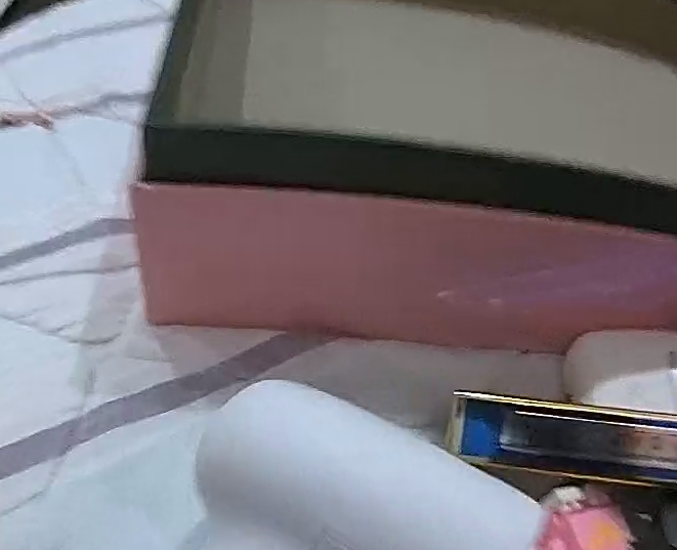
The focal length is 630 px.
- Is point (194, 526) nearer the camera than point (36, 314) is? True or false?
- true
- Give me the depth of point (166, 436). Give it in mm. Reply in plain English.
- About 132 millimetres from the camera.
- Need depth of point (13, 56) from the camera. Give it in mm. Reply in plain English.
- I'd say 237 millimetres.
- please estimate depth for point (591, 1)
Give it in mm. Reply in plain English.
- Somewhere near 319 millimetres.
- From the camera's point of view, is point (390, 525) or point (474, 355) farther away? Reply in plain English.
- Point (474, 355) is deeper.
- If you measured straight from point (13, 56) to point (194, 526) with a ruler, what would you get, in mm? Reply in plain English.
- Best guess: 219 millimetres.
